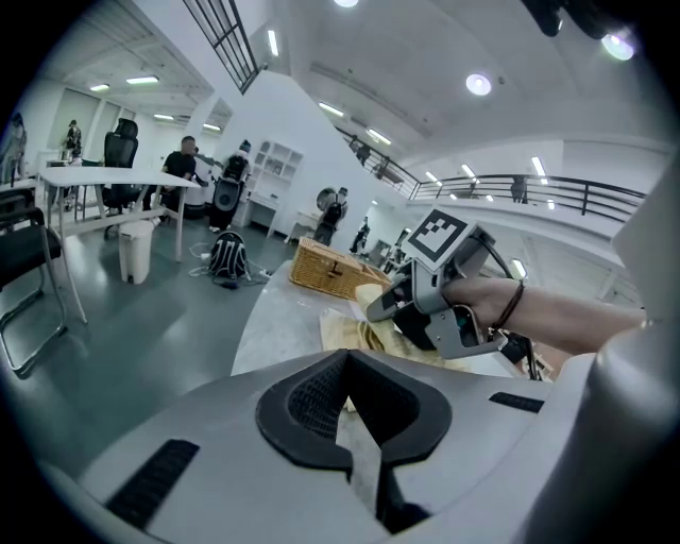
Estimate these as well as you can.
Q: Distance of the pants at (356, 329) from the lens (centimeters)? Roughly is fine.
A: 29
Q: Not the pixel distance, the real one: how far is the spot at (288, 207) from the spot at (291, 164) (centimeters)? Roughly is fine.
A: 97
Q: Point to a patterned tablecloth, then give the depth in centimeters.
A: Not in frame.
